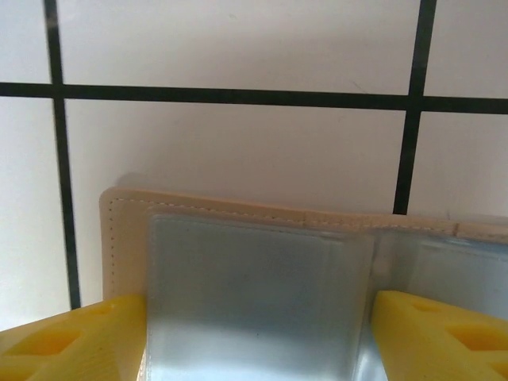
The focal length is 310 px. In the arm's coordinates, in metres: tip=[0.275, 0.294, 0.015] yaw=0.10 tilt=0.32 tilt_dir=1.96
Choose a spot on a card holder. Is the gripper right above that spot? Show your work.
Card holder: pixel (254, 262)
Where the gripper would land: (260, 309)
Offset right in the image ≈ -0.001 m
Offset up in the image ≈ 0.016 m
Image right, in the arm's axes = (cos(yaw), sin(yaw)) = (cos(0.10), sin(0.10)) = (0.995, 0.100)
Image up, in the arm's axes = (-sin(yaw), cos(yaw)) = (-0.100, 0.995)
Move = offset right × image right + offset up × image up = -0.001 × (0.995, 0.100) + 0.016 × (-0.100, 0.995) = (-0.003, 0.016) m
New position = tip + move = (0.275, 0.294) + (-0.003, 0.016) = (0.272, 0.310) m
Length of the move = √((-0.003)² + 0.016²) = 0.016 m
Lined up (within 0.02 m)? 0.016 < 0.02, so yes
